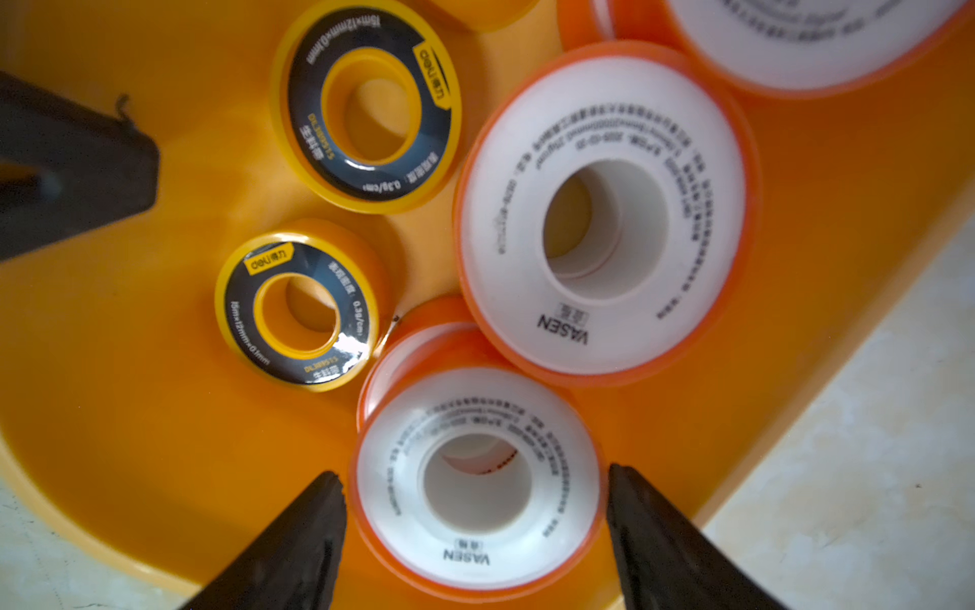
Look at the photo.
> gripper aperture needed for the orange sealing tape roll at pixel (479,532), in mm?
The orange sealing tape roll at pixel (479,532): about 69mm.
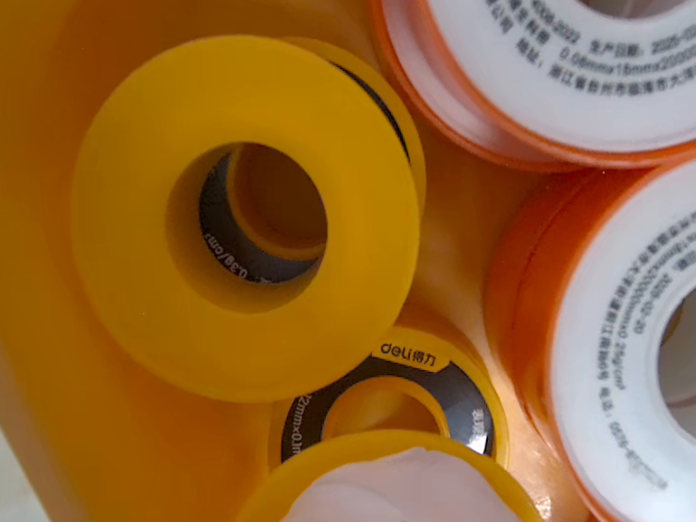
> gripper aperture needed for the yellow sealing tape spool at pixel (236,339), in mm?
The yellow sealing tape spool at pixel (236,339): about 58mm.
